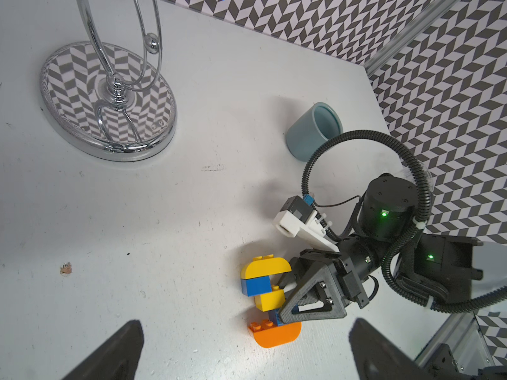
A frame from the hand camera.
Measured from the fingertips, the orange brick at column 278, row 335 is 208 millimeters away.
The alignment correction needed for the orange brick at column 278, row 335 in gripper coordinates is 56 millimeters to the right and 171 millimeters down.
